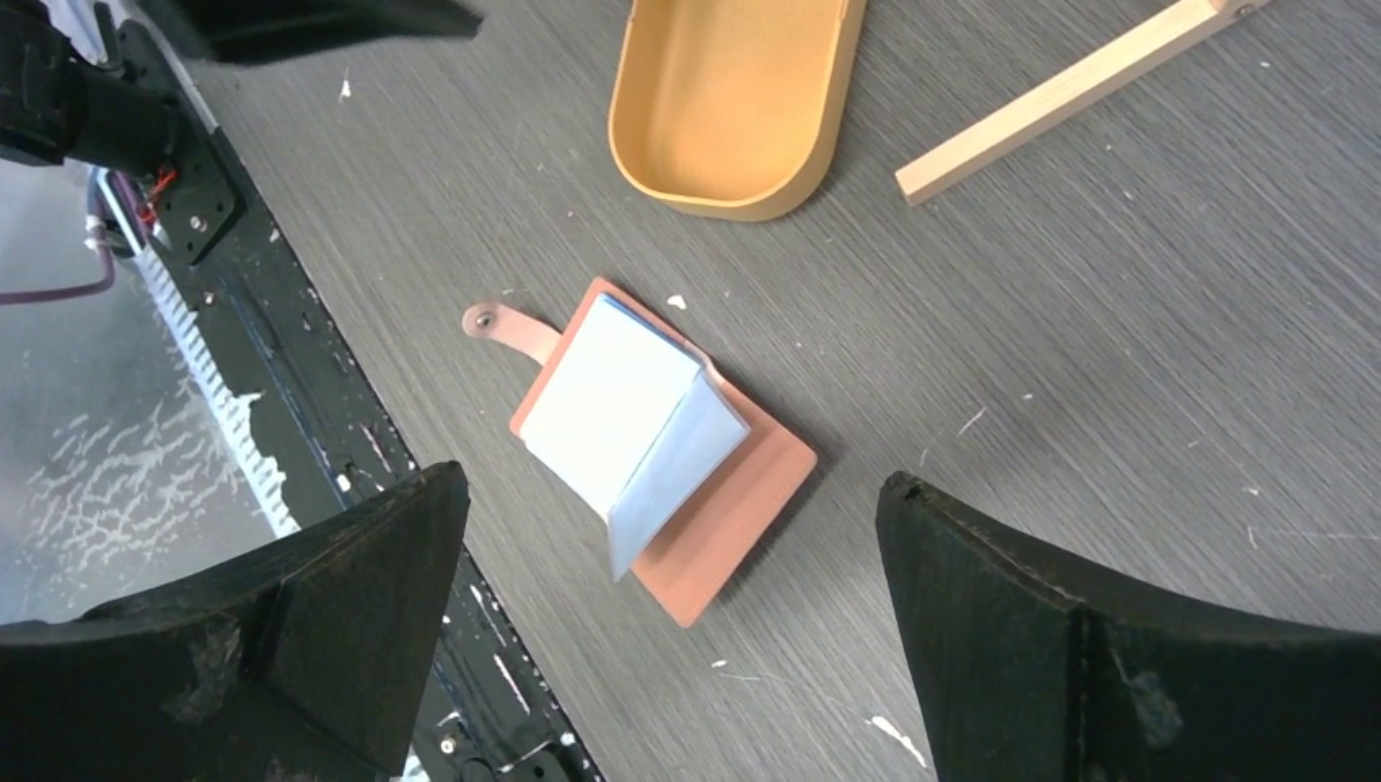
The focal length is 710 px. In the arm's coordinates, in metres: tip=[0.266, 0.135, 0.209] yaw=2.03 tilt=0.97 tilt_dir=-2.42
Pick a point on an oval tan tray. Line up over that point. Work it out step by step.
Oval tan tray: pixel (735, 65)
Going straight down, the gripper lands at: (818, 457)
Gap right in the image ≈ -0.039 m
Gap up in the image ≈ 0.196 m
Image right, in the arm's axes = (cos(yaw), sin(yaw)) = (cos(2.03), sin(2.03)) = (-0.443, 0.896)
Image up, in the arm's axes = (-sin(yaw), cos(yaw)) = (-0.896, -0.443)
Move = gap right * image right + gap up * image up = -0.039 * (-0.443, 0.896) + 0.196 * (-0.896, -0.443) = (-0.158, -0.122) m
Target = tip + move = (0.266, 0.135) + (-0.158, -0.122) = (0.108, 0.013) m
Length of the move = sqrt((-0.158)^2 + (-0.122)^2) = 0.200 m
Already lined up (within 0.02 m)? 0.200 >= 0.02, so no
